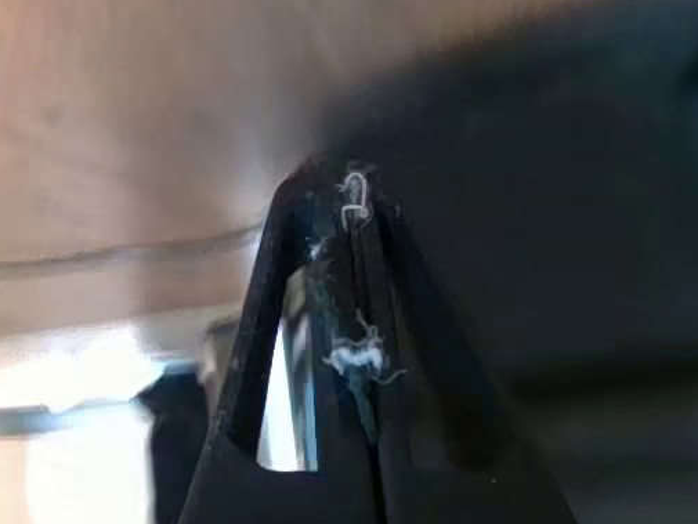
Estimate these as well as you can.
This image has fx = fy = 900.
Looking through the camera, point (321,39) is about forty-two centimetres away.
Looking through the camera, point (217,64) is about forty-three centimetres away.
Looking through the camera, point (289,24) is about forty centimetres away.
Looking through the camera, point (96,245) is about seventy-four centimetres away.
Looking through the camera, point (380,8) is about forty centimetres away.
